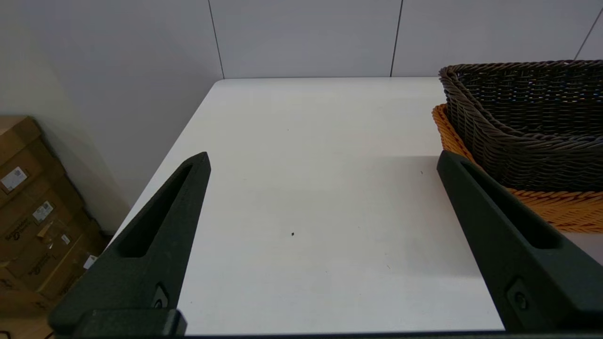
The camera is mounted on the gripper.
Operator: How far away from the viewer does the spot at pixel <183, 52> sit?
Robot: ~69.6 cm
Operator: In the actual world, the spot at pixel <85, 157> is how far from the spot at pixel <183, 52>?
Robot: ~54.2 cm
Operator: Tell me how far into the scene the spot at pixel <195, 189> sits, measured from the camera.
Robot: ~10.5 cm
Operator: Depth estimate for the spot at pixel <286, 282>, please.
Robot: ~31.6 cm
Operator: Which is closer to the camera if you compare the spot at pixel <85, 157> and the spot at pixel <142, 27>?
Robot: the spot at pixel <142, 27>
